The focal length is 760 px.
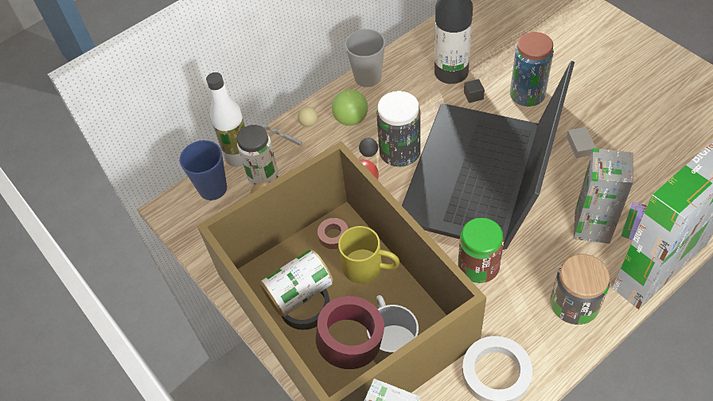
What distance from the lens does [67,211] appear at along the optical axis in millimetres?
2656

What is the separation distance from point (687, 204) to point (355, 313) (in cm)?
53.7

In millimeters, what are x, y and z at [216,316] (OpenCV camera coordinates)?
(-392, 325, 2136)

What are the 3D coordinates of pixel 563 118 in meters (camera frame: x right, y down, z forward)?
(0.434, -0.171, 1.594)

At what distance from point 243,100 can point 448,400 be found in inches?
30.72

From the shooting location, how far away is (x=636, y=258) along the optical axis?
1.249 m

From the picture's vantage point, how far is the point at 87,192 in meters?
2.698

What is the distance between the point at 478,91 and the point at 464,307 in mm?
599

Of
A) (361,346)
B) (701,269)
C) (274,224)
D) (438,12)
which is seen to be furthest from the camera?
(701,269)

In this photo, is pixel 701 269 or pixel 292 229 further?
pixel 701 269

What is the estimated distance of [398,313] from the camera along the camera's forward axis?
4.267 feet

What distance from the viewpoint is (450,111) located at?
1612 millimetres

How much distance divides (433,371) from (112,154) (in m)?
0.749

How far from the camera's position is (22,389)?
228.4 centimetres

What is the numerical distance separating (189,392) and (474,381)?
1229mm

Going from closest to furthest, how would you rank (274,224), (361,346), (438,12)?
(361,346), (274,224), (438,12)

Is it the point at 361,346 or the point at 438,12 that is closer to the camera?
the point at 361,346

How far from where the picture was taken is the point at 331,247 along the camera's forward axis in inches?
56.73

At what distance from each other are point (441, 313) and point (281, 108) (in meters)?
0.659

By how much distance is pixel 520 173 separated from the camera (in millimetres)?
1507

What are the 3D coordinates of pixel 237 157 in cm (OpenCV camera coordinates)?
(-24.4, -8.7, 156.0)

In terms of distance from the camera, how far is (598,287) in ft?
4.083
